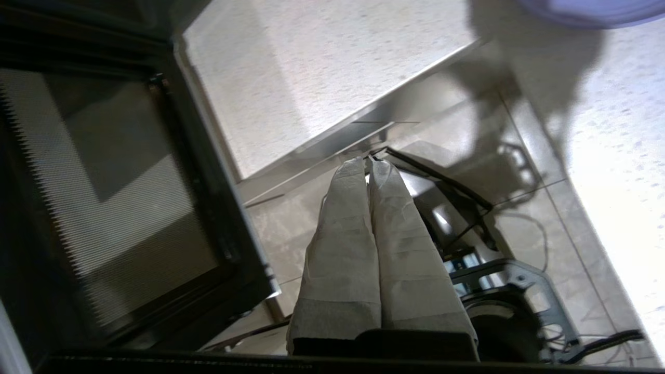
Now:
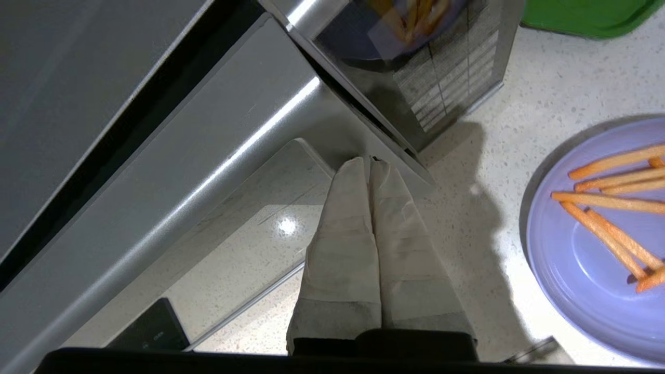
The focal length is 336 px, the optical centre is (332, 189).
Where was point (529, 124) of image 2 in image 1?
out of view
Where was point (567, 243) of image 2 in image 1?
out of view
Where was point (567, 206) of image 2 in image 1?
out of view
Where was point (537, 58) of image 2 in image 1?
out of view
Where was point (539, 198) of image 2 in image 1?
out of view
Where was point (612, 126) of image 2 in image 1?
out of view
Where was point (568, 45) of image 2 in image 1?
out of view
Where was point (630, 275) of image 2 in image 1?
out of view
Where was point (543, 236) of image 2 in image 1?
out of view
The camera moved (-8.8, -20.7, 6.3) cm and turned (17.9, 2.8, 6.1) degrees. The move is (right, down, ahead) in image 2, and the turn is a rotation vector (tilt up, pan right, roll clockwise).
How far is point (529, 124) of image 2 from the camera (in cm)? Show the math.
Match in image 1: out of view, so can't triangulate
Depth by eye ≈ 31.9 cm
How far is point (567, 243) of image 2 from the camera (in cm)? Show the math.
Match in image 1: out of view, so can't triangulate
Depth by eye ≈ 30.0 cm
